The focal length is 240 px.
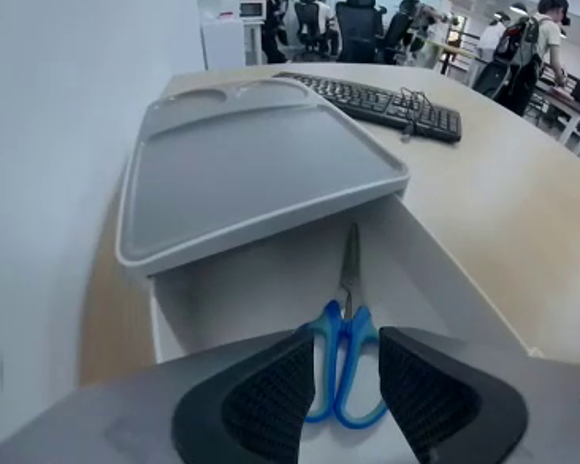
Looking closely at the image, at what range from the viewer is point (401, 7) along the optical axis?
1.573 metres

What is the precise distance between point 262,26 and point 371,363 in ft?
11.420

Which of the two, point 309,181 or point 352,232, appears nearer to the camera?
point 309,181

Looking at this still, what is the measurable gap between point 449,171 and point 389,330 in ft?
0.983

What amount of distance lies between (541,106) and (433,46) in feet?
7.927

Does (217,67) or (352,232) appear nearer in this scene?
(352,232)

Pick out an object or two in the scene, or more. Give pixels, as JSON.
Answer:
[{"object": "box floor", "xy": [238, 293]}]

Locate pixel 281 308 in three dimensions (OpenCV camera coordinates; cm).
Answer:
(-0.7, 5.7, 18.0)

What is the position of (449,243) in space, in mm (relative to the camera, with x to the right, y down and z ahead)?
(160, 14, 209)

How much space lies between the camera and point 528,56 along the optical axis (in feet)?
2.921

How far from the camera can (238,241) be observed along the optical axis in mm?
132

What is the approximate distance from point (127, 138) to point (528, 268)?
1.931 ft

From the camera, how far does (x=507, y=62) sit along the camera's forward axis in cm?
105.0

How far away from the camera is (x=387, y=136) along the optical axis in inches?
13.84

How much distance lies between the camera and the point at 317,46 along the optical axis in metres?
3.652

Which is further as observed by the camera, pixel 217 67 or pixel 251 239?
pixel 217 67

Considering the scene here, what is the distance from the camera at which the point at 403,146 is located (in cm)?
33.1

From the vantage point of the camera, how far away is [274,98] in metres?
0.240
